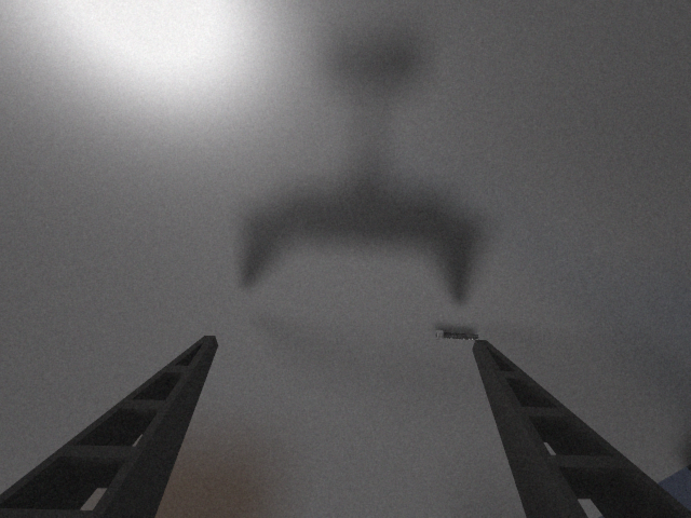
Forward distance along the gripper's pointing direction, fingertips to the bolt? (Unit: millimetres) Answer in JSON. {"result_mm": 12}
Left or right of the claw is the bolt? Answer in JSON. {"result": "right"}
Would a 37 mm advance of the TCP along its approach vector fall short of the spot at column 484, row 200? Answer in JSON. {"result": false}
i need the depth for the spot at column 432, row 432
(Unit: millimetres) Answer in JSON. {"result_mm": 187}
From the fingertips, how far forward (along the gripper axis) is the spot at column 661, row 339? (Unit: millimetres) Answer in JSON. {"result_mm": 10}
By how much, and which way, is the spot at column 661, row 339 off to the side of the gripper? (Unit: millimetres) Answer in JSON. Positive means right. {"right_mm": 144}
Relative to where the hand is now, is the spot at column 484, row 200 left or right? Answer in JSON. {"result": "right"}
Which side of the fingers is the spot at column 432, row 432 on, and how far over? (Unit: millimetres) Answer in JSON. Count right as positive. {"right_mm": 54}
